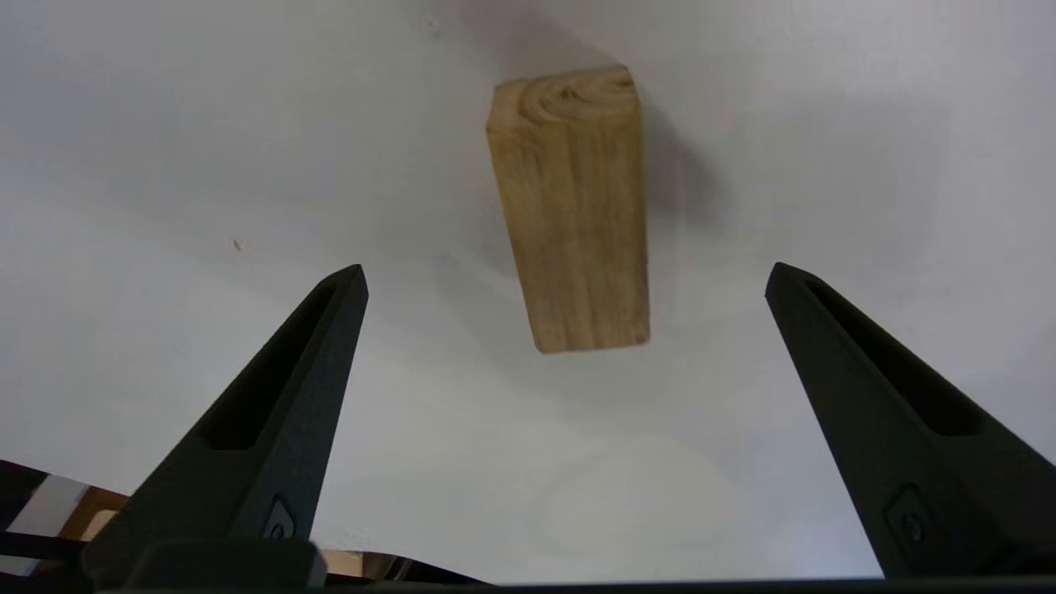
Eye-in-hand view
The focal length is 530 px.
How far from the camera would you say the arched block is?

From the lens, the arched block is about 4.3 inches away.

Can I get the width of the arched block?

The breadth of the arched block is about 1.1 inches.

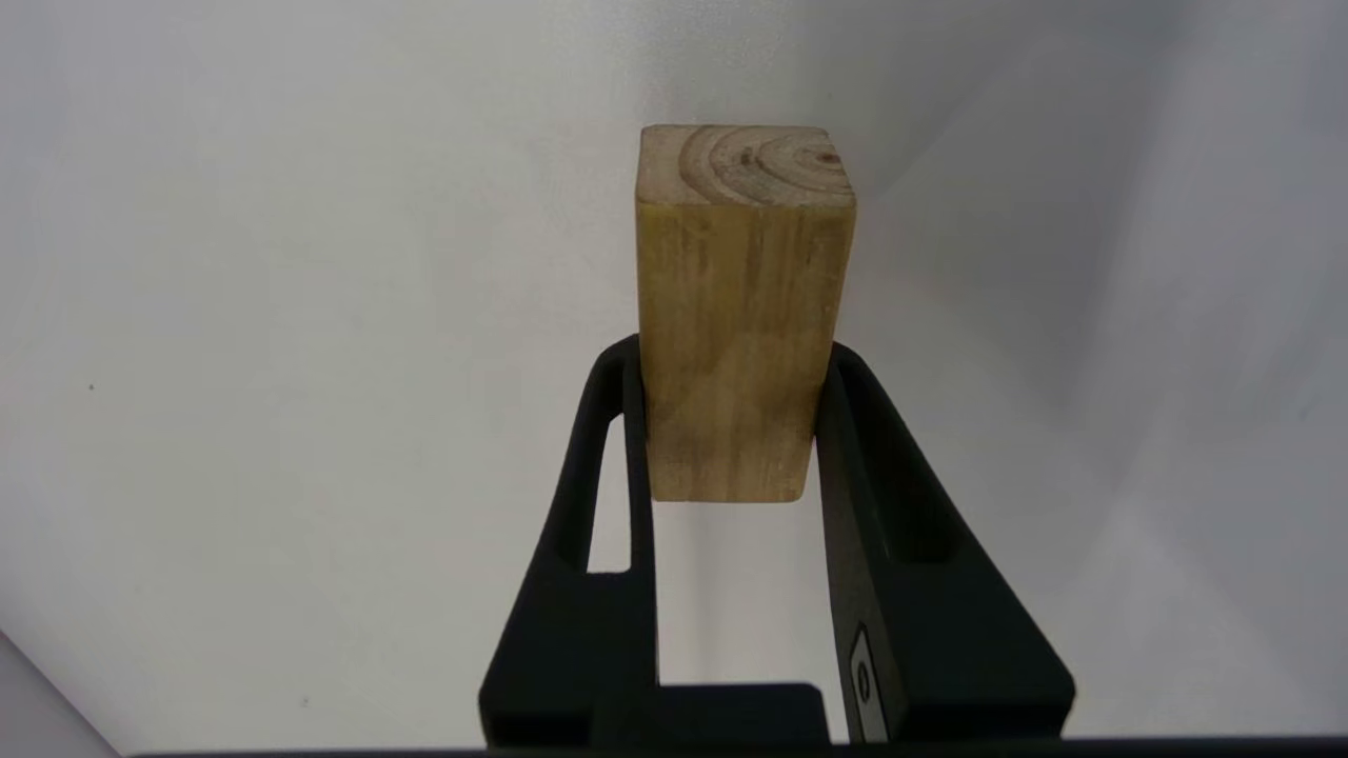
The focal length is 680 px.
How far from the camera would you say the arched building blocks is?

From the lens, the arched building blocks is about 3.9 inches away.

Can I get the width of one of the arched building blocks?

The breadth of the arched building blocks is about 1.1 inches.

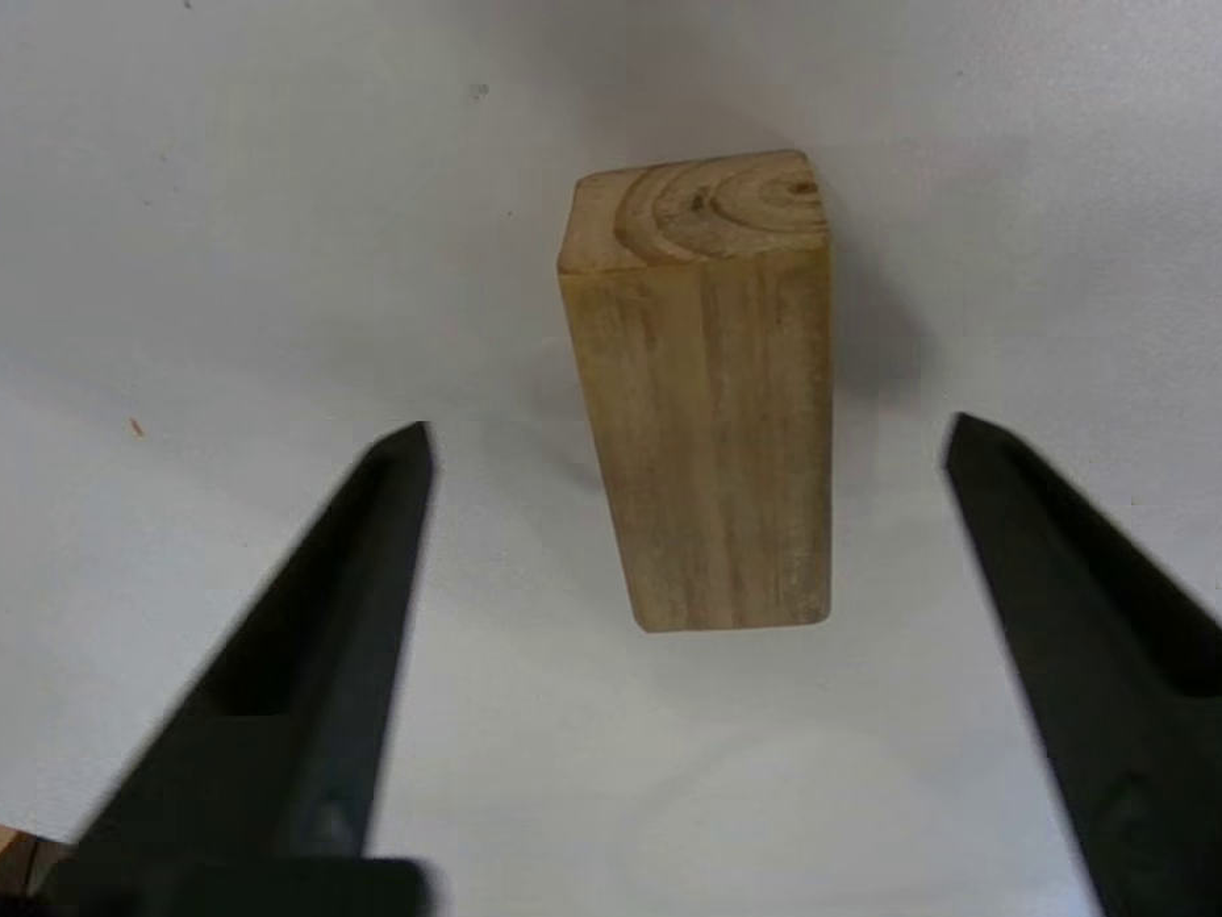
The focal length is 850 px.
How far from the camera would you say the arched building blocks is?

From the lens, the arched building blocks is about 3.9 inches away.

